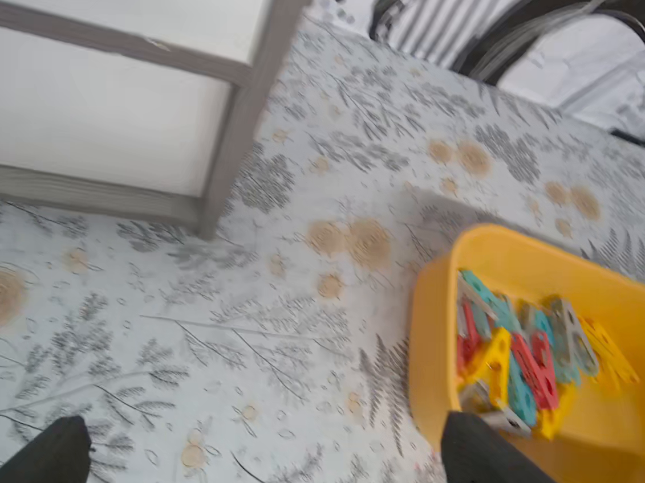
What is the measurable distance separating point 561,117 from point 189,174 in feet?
1.612

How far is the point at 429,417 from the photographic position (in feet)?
0.900

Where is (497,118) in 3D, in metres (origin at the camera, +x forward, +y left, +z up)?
(0.480, -0.197, 0.137)

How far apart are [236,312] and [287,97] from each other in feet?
0.655

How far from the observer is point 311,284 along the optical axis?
1.016 feet

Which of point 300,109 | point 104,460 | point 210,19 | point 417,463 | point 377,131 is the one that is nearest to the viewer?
point 210,19

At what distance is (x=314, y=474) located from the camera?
10.51 inches

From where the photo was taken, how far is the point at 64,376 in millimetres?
217

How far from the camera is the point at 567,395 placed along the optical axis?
1.200ft

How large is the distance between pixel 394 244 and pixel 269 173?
4.92 inches

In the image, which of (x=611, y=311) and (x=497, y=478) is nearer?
(x=497, y=478)

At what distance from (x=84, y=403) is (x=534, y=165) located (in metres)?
0.488

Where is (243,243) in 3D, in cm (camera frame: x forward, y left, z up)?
(29.5, 6.3, -0.1)

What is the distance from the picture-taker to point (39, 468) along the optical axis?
7.1 cm

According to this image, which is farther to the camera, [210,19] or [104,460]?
[104,460]

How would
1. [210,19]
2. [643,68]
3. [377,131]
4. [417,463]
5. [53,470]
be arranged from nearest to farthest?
[53,470], [210,19], [417,463], [377,131], [643,68]

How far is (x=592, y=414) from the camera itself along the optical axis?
37.8 centimetres

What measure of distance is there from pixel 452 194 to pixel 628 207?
25.2 cm

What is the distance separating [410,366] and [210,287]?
155 mm

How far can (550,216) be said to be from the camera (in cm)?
45.4

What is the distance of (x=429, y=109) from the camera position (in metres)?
0.437

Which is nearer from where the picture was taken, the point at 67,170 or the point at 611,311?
the point at 67,170

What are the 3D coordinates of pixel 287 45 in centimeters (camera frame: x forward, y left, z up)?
(14.7, 1.4, 7.3)
